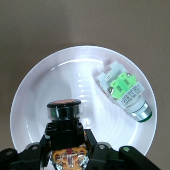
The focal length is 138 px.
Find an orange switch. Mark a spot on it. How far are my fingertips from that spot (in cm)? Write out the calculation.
Where the fingertips would meet: at (68, 135), depth ≈ 16.4 cm
Orange switch: at (63, 119), depth ≈ 12.7 cm
Ahead = object depth - fingertip depth = 12.7 - 16.4 = -3.7 cm
Right of the fingertips ≈ -0.2 cm
Down from the fingertips ≈ -2.9 cm
Total distance = sqrt(ahead^2 + right^2 + down^2) = sqrt((-3.7)^2 + (-0.2)^2 + (-2.9)^2) = 4.7 cm
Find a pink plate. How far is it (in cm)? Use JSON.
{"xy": [31, 106], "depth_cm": 17.4}
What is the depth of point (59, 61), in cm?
17.0
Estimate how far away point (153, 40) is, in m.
0.193
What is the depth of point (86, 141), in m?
0.138
